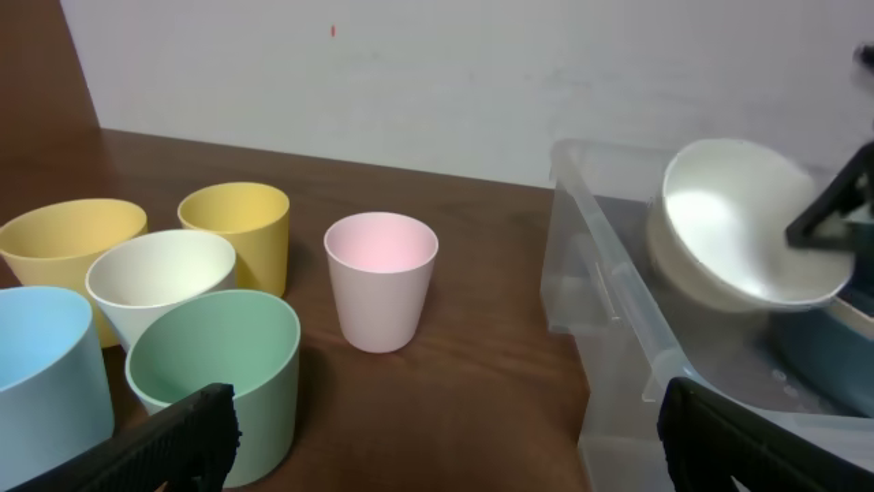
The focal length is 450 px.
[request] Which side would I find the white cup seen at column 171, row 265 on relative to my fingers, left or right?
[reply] left
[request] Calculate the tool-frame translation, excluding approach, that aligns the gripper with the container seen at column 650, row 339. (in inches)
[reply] 3.2 in to the right; 1.3 in down
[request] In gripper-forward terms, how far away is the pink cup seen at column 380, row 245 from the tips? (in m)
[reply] about 0.237 m
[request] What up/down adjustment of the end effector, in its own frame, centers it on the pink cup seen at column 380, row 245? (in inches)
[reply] 3.0 in down
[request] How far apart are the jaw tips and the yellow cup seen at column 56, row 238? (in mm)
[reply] about 338 mm
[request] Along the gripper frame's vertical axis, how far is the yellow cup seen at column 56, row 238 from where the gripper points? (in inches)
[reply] 2.2 in down
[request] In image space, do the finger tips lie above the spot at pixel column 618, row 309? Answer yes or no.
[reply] no
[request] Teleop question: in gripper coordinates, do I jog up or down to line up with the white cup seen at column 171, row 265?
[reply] down
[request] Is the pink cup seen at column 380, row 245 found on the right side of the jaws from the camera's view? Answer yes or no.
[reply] no
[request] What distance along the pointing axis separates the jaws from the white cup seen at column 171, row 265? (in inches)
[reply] about 7.3 in
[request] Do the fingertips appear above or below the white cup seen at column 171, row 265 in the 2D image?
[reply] below
